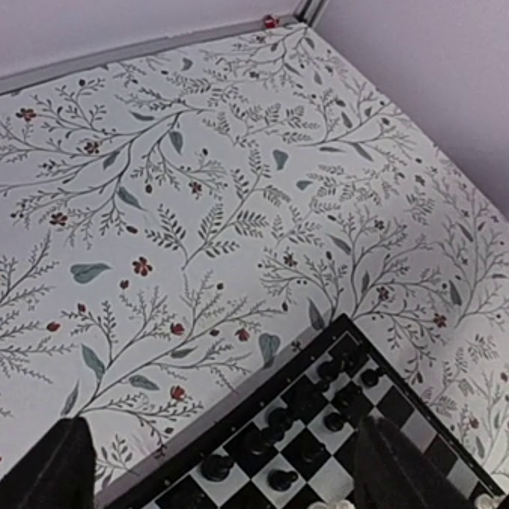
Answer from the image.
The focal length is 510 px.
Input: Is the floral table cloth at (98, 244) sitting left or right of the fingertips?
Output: left
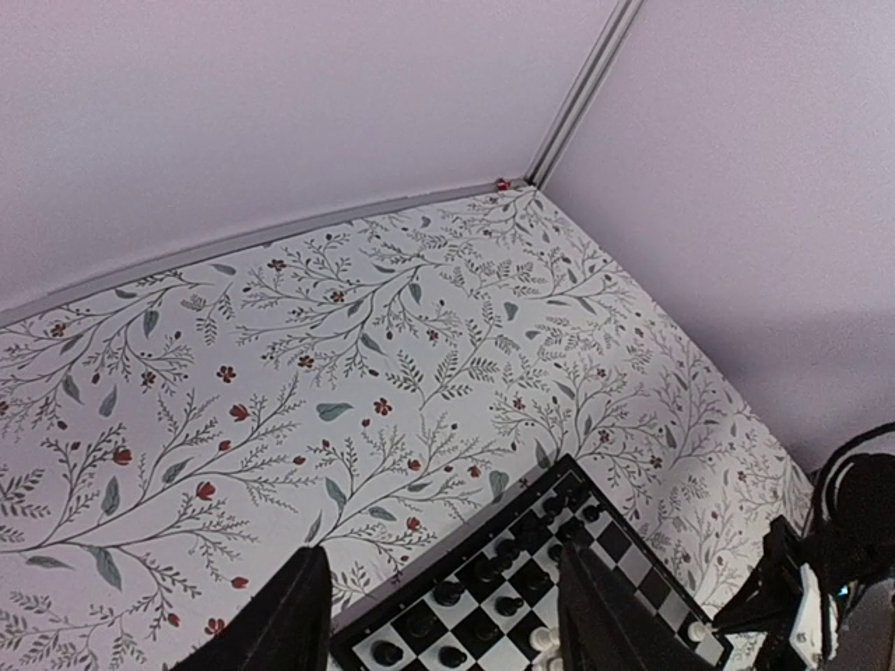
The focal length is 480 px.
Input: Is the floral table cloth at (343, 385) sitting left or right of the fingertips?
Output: left
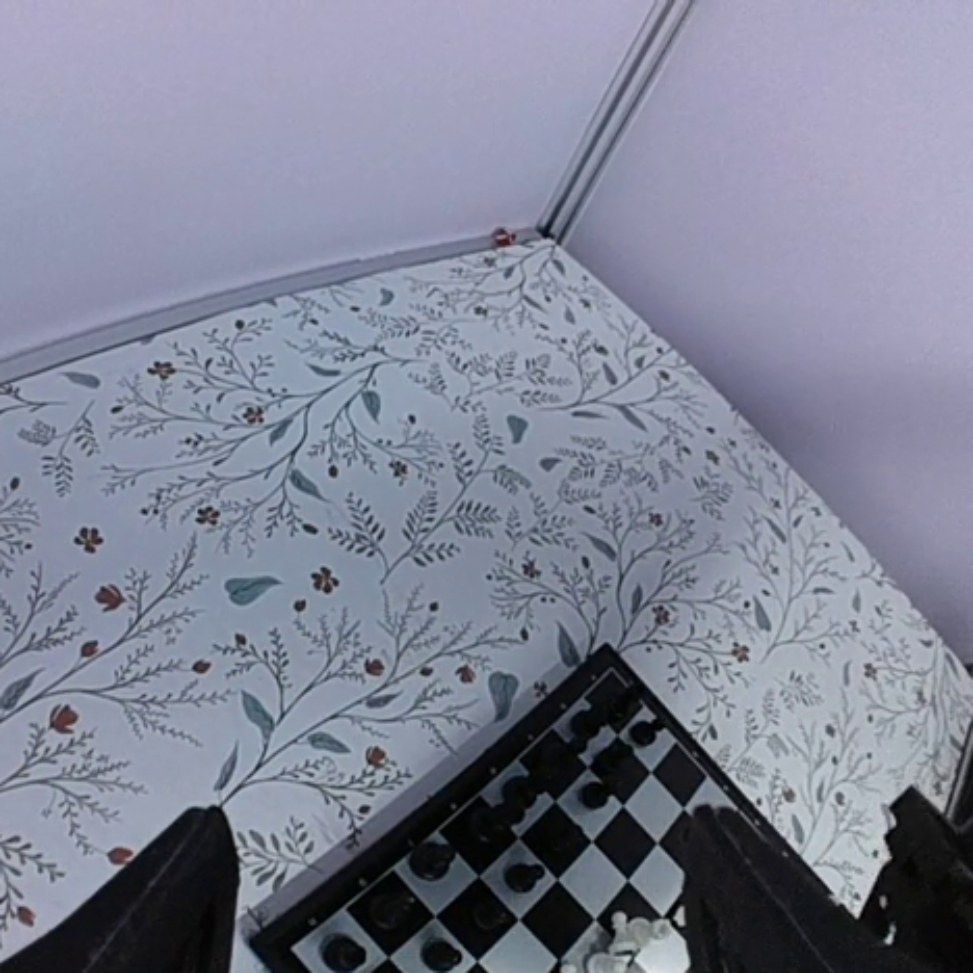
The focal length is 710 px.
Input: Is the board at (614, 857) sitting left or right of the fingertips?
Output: right
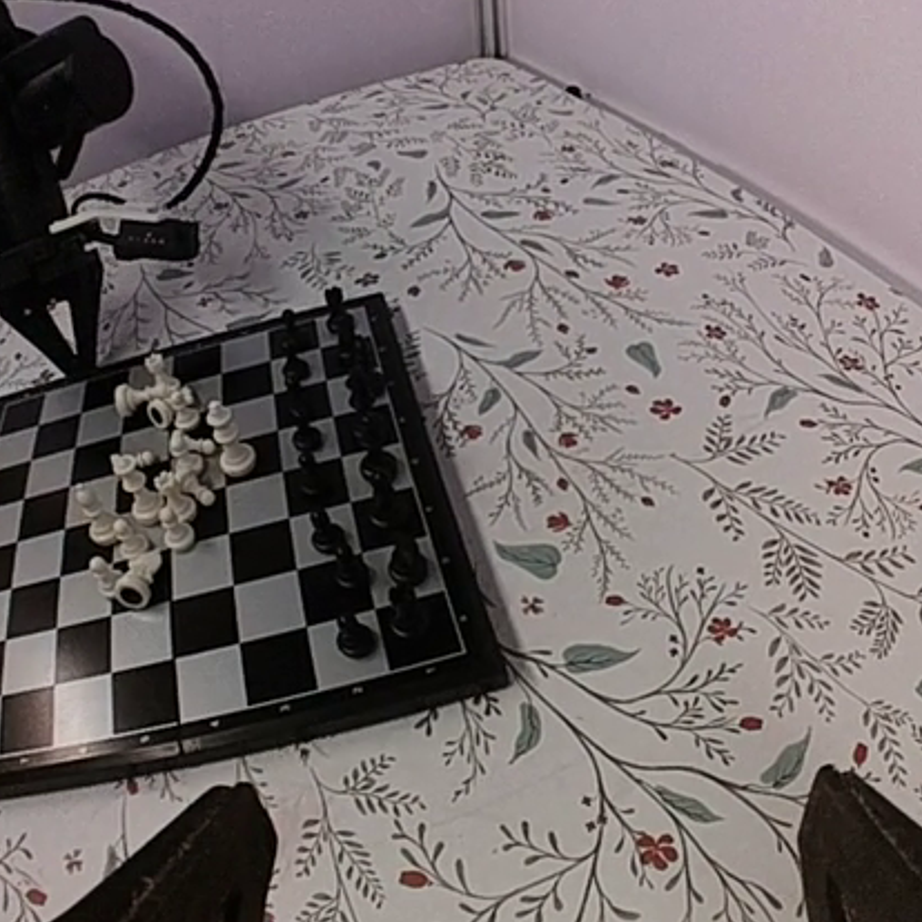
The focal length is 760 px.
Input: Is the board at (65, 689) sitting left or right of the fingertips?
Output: left
